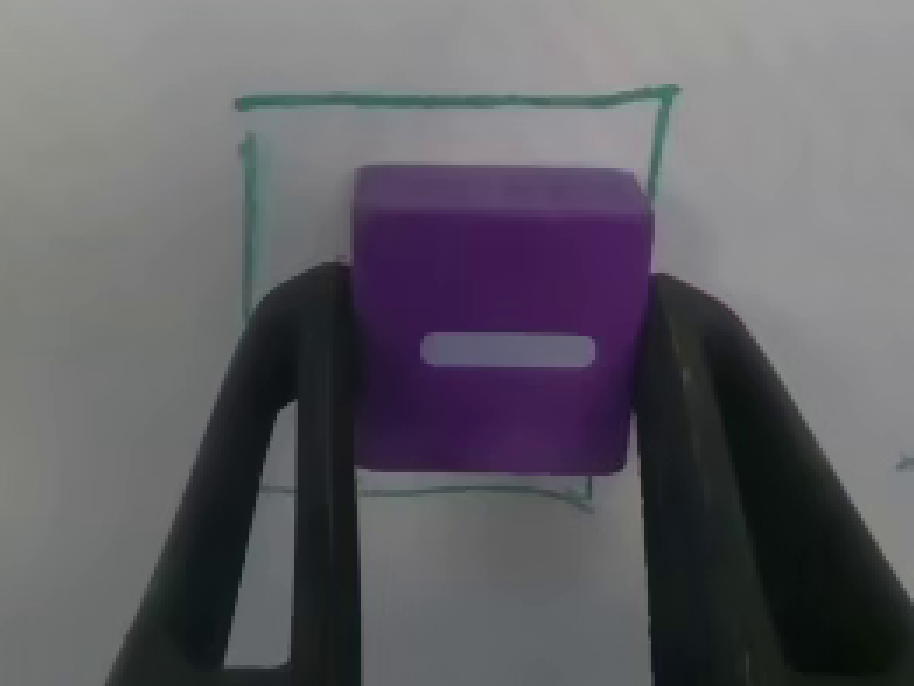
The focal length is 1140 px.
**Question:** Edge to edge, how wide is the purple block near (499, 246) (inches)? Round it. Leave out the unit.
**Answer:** 1

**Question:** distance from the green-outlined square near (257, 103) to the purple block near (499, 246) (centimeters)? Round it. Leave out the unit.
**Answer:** 3

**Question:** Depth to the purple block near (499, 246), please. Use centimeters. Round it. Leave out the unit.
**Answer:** 11

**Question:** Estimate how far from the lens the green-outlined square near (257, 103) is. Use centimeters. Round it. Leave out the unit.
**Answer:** 12

